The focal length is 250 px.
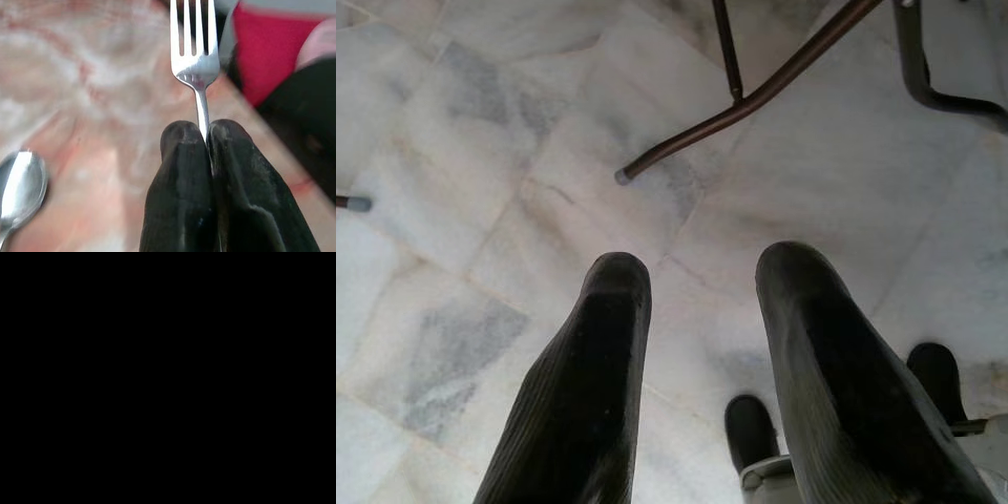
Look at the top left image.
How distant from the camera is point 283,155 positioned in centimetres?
24.9

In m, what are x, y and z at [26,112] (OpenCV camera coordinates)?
(-0.154, -0.015, 0.268)

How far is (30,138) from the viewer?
0.239 m

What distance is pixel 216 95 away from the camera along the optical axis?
32.0 cm

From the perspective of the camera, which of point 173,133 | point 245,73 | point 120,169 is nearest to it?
point 173,133

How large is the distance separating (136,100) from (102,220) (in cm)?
15.5

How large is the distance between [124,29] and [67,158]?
12.52 inches

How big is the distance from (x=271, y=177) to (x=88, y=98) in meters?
0.265

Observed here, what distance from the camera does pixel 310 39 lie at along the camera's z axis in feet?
2.501

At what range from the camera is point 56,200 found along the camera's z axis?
19.1 cm

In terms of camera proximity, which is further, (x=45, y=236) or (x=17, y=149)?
(x=17, y=149)

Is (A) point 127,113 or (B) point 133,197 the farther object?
(A) point 127,113

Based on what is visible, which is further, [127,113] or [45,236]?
[127,113]

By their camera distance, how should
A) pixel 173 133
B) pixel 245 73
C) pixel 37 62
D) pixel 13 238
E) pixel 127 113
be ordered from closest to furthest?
pixel 173 133 < pixel 13 238 < pixel 127 113 < pixel 37 62 < pixel 245 73

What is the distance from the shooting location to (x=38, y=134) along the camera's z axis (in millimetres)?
244

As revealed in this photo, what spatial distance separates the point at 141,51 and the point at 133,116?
0.164 m

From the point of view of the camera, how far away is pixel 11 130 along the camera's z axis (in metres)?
0.244

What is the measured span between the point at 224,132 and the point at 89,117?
215 millimetres

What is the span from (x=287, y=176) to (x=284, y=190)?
190mm

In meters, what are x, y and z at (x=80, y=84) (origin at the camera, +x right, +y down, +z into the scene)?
(-0.111, -0.053, 0.315)

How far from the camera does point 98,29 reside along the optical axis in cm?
45.4

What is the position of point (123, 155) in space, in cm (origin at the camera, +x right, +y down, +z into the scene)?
(-4.2, 2.8, 23.2)

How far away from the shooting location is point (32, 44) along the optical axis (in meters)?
0.389
